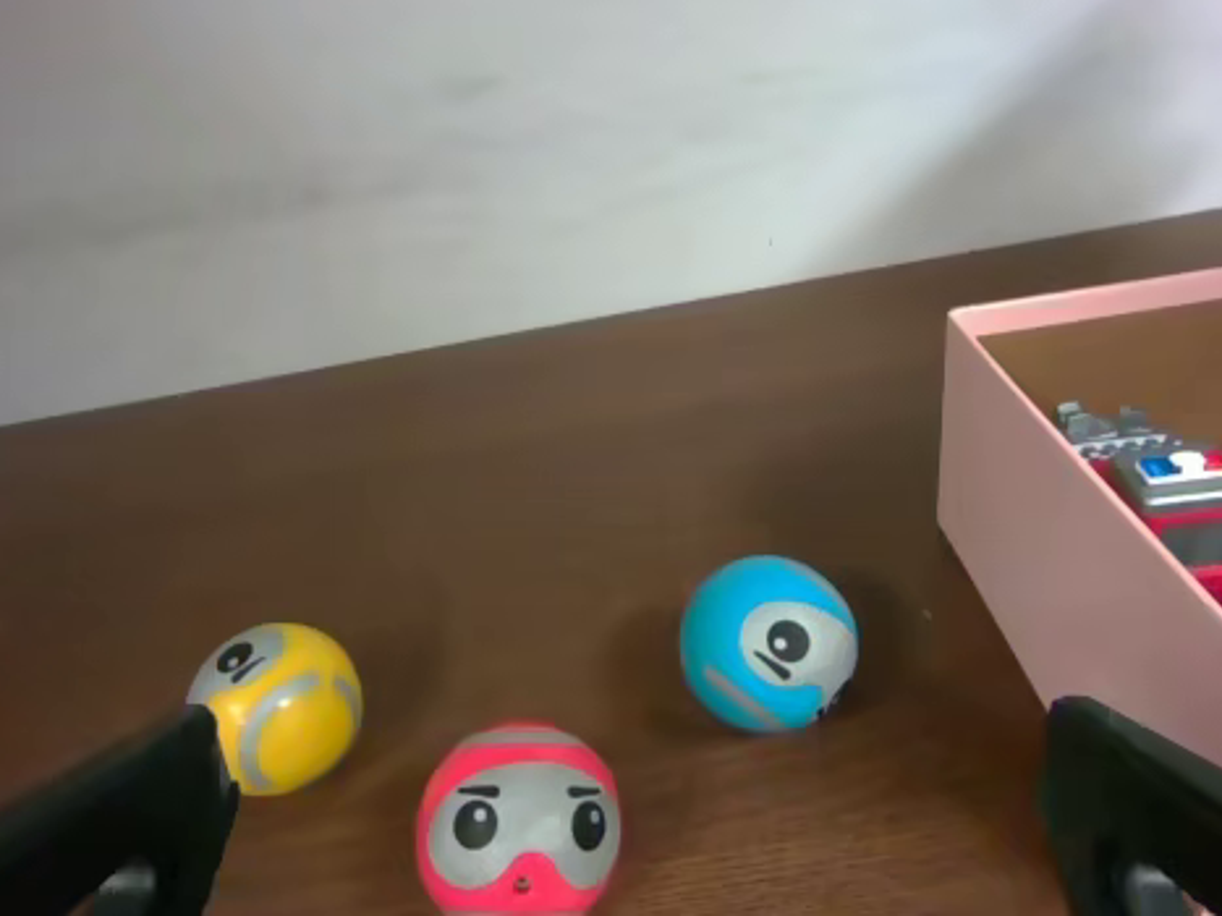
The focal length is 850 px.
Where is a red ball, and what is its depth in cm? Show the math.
Location: (522, 817)
Edge pixels: (417, 819), (621, 819)
Apparent size = 621 − 417 = 204 px
Actual size ≈ 5.5 cm
Depth = focal length × actual size / apparent size = 850 × 5.5 / 204 = 22.9 cm
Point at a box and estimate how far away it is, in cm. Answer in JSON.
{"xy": [1084, 577], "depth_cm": 24.8}
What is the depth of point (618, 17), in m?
0.519
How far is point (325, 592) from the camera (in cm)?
39.9
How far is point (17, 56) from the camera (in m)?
0.501
